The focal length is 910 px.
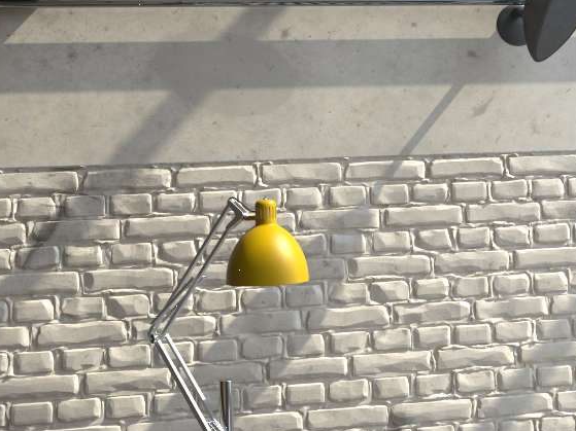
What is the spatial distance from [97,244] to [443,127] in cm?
116

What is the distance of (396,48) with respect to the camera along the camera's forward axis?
295 centimetres

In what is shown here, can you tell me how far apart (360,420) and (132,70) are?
1.32 m

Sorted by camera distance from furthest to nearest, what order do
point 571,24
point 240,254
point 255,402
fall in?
point 255,402 → point 571,24 → point 240,254

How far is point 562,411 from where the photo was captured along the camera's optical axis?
301cm

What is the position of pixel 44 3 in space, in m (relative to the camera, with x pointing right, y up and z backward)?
(-0.75, 0.65, -2.82)

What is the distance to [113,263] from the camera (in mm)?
2915

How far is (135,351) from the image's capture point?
9.58 ft

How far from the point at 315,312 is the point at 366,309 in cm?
16

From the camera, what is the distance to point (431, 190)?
117 inches

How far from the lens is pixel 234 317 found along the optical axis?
2.94 meters

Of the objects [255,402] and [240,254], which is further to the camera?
[255,402]

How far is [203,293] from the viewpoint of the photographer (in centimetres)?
293

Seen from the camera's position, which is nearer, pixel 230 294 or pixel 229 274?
pixel 229 274

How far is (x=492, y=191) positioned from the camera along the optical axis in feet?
9.79

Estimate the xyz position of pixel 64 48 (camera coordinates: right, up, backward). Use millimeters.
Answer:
(-698, 524, -2883)

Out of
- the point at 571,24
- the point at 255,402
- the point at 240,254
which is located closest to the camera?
the point at 240,254

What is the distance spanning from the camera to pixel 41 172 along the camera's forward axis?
2.89m

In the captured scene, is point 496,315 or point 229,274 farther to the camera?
point 496,315

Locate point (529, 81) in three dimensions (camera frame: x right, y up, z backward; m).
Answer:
(0.81, 0.45, -2.98)

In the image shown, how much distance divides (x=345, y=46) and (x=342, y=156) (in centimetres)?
36

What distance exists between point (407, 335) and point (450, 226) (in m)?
0.38

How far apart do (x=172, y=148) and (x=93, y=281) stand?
0.47 metres
